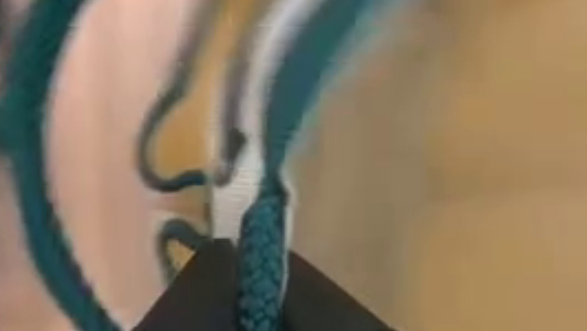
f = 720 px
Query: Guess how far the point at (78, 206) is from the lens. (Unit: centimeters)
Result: 22.9cm
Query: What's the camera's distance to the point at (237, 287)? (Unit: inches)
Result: 3.4in
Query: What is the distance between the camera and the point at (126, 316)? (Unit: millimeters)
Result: 233mm
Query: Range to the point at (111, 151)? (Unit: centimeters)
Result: 23.4cm
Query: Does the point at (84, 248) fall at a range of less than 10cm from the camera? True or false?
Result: false
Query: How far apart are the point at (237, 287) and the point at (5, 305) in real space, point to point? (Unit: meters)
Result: 0.160m
